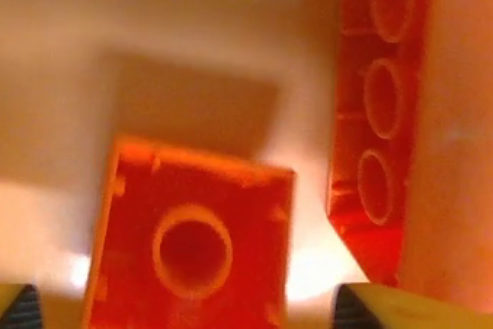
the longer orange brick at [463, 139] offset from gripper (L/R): right: 3.8 centimeters
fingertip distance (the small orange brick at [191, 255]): 1.0 centimeters
